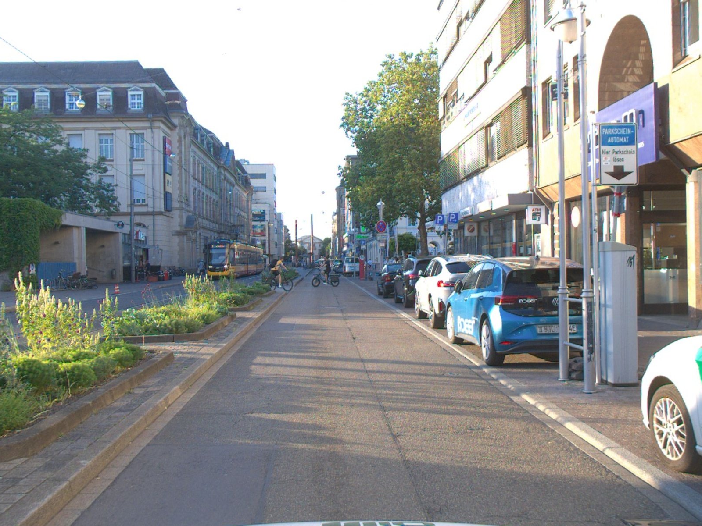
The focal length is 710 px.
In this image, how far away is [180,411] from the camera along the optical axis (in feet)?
23.9

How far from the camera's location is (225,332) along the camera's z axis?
14572 mm

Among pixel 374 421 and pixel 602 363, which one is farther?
pixel 602 363

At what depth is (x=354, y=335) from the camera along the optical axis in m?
15.1

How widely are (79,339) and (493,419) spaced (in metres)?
5.98

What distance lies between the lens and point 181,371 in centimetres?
931

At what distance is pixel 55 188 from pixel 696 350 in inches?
2089

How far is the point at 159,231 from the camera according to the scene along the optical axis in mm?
78426

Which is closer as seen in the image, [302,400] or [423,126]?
[302,400]

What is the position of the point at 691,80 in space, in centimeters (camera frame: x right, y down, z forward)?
(640, -327, 1339)

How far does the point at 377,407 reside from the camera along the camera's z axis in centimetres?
764

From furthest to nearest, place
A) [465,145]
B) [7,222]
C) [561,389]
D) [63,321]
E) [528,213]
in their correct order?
[7,222] > [465,145] > [528,213] > [63,321] > [561,389]

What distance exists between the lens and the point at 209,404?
7677 mm

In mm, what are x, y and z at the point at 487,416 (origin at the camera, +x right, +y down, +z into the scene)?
(1364, 1467, 7117)

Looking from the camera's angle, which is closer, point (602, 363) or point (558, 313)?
point (602, 363)

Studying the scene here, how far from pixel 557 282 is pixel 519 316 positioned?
729 millimetres

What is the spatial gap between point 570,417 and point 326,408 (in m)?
2.47

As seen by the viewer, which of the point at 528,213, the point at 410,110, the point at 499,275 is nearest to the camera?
the point at 499,275

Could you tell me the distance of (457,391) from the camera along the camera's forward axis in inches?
337

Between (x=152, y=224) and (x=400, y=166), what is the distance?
35.1m

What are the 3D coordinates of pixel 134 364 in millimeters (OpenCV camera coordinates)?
(-2803, 1262, 9153)

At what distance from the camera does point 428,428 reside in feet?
22.0

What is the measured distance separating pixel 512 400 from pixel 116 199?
5980 centimetres
